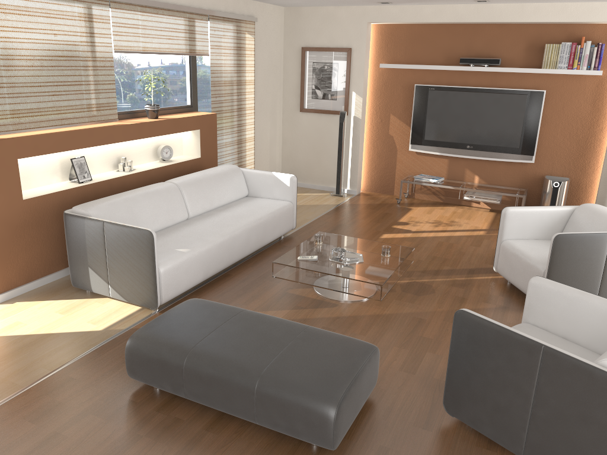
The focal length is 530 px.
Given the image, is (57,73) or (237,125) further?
(237,125)

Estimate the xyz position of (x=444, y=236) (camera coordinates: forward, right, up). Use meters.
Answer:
(5.83, 1.56, -0.10)

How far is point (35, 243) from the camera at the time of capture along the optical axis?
165 inches

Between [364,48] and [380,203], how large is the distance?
2.06 meters

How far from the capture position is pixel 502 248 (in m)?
4.55

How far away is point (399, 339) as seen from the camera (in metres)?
3.61

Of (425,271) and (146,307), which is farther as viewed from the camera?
(425,271)

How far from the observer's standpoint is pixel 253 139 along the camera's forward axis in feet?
23.2

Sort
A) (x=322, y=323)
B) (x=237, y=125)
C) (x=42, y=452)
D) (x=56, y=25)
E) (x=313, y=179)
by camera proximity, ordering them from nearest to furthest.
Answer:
(x=42, y=452), (x=322, y=323), (x=56, y=25), (x=237, y=125), (x=313, y=179)

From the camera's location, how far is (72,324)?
12.1 ft

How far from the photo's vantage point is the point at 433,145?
7.04 meters

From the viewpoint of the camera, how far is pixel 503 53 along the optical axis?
646 centimetres

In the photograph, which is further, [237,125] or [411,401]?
[237,125]

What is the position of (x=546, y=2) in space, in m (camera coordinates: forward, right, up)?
(5.85, 2.70, 2.51)

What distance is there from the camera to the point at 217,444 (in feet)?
8.47

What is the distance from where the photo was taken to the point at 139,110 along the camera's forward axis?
542 cm

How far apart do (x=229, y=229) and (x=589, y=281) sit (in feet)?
9.55

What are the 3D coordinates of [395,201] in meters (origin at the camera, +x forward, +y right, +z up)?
(7.25, 1.26, 0.36)

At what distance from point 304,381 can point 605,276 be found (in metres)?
2.76

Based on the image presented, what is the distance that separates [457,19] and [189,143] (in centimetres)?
354

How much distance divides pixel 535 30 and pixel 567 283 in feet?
12.0

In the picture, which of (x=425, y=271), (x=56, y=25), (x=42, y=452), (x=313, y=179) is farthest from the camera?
(x=313, y=179)

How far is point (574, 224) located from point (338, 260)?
6.88 feet
